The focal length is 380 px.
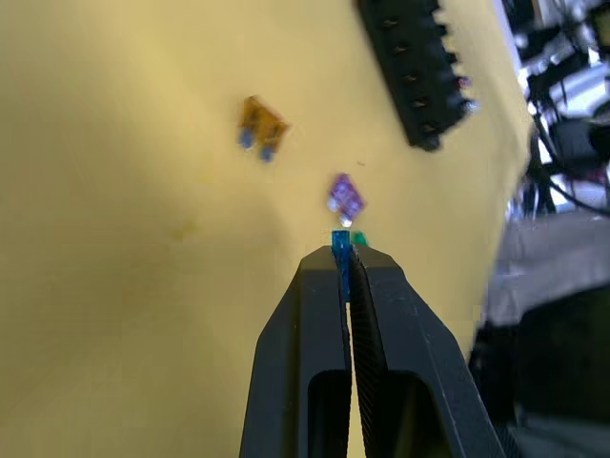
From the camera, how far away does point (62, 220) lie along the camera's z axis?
90 millimetres

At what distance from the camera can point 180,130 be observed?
118 millimetres

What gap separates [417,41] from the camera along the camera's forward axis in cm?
20.8

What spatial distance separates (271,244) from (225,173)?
0.099 ft

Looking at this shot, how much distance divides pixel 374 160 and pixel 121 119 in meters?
0.132

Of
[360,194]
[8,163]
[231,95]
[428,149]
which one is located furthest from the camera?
[428,149]

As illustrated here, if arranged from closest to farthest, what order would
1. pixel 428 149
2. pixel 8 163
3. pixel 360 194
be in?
pixel 8 163
pixel 360 194
pixel 428 149

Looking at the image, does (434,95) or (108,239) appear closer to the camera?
(108,239)

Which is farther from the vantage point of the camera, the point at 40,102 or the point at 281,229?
the point at 281,229

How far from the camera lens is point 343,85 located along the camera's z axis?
0.631 ft

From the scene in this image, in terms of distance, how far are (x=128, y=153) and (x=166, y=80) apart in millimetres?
29

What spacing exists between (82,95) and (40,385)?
0.236 feet

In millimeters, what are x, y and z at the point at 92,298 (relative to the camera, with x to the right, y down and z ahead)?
(-53, 18, 92)

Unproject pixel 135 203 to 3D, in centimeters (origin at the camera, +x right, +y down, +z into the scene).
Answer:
(-4.8, -0.6, 10.4)

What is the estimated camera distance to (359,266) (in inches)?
3.22

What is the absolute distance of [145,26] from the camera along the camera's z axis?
0.114 metres

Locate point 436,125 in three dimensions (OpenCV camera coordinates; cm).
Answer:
(8.0, -6.2, 22.6)

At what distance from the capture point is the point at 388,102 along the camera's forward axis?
0.227m

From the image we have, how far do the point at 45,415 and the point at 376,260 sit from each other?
0.265ft

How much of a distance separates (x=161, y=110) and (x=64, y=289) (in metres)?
0.059

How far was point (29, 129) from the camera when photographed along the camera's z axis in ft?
0.289

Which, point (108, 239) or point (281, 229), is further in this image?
point (281, 229)

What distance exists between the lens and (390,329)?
0.064 metres
